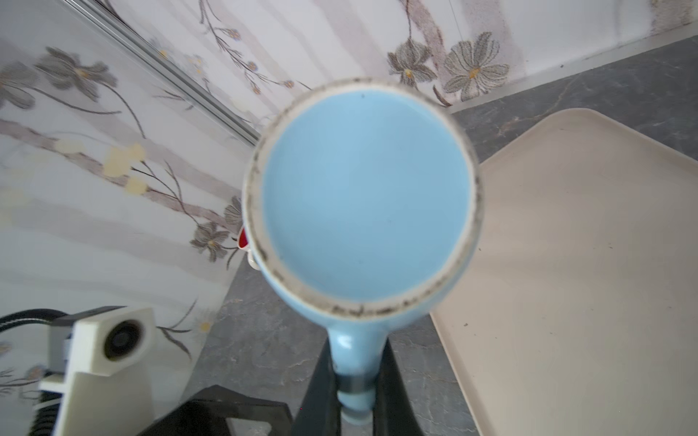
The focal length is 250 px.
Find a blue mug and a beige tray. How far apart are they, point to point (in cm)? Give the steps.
Blue mug: pixel (362, 202), depth ≈ 5.8 cm
Beige tray: pixel (565, 320), depth ≈ 22.1 cm
Gap across the image ≈ 21.1 cm
Depth gap = 22.1 − 5.8 = 16.3 cm
Straight-line distance = √(gap across the image² + depth gap²) = √(21.1² + 16.3²) = 26.7 cm
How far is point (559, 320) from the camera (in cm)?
22.4
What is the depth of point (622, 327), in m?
0.198
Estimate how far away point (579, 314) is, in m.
0.217
